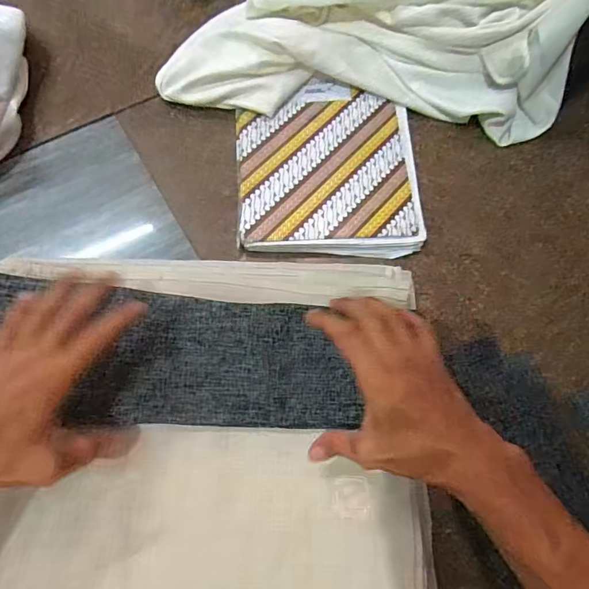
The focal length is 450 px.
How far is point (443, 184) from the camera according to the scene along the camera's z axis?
56.5cm

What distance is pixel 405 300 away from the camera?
1.400ft

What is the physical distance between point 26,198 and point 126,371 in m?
0.287

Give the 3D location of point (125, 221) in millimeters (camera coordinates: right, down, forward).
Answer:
(-201, -87, 529)

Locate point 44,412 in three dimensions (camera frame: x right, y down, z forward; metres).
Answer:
(-0.176, 0.083, 0.312)

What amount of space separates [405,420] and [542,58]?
49.1cm

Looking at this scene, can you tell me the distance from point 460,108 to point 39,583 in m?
0.675

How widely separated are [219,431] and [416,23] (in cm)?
54.9

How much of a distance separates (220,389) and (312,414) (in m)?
0.087

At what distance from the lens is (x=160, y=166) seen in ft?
1.821

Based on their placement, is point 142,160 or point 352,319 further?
point 142,160

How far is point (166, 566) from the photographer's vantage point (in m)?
0.362

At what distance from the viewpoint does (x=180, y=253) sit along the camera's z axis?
0.510 meters

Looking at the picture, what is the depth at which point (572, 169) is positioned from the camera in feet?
1.938

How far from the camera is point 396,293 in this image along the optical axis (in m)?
0.433

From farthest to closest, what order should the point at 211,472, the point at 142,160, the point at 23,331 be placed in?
1. the point at 142,160
2. the point at 211,472
3. the point at 23,331

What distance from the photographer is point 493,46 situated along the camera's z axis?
1.798 ft

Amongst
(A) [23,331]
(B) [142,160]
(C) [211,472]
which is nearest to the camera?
(A) [23,331]

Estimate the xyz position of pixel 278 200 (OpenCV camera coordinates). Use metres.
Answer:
(-0.019, -0.111, 0.525)

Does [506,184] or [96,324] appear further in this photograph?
[506,184]

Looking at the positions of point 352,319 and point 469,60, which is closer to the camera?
point 352,319

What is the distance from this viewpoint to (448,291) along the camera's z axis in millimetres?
515

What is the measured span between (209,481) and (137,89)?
1.659 feet
